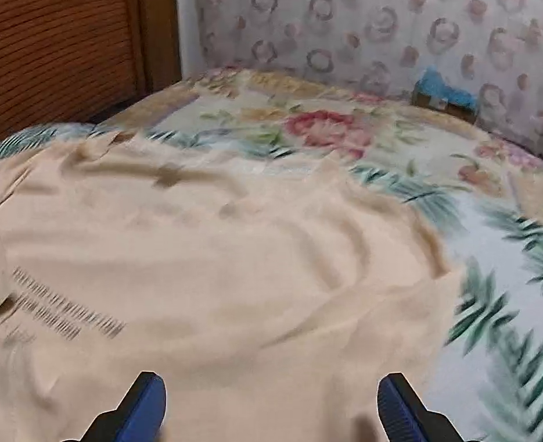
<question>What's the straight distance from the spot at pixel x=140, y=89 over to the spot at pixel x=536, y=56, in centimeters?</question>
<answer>174.8 centimeters</answer>
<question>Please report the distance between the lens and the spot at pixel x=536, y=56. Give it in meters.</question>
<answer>1.266 meters</answer>
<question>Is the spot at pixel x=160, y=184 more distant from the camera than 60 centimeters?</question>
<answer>no</answer>
